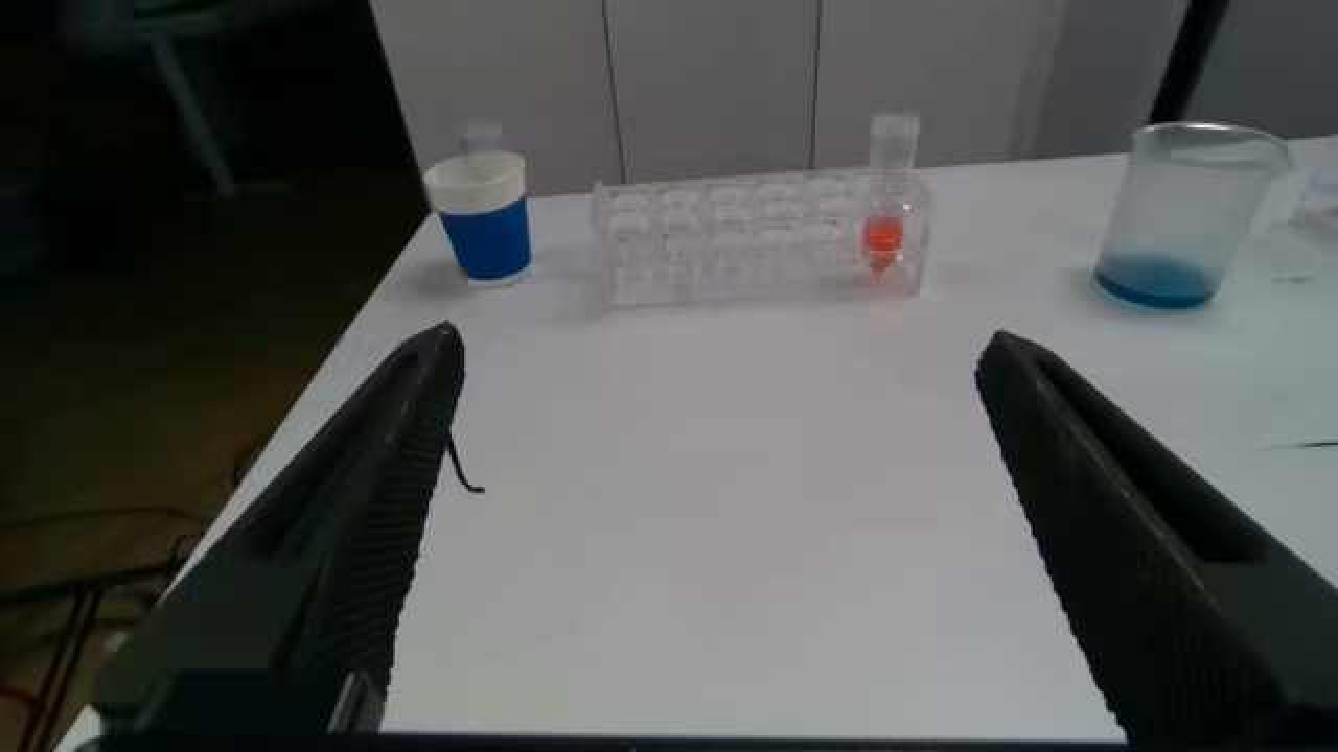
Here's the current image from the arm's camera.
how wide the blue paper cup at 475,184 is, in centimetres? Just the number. 6.2
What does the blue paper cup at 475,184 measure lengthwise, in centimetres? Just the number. 10.5
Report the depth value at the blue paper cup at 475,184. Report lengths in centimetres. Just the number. 54.9
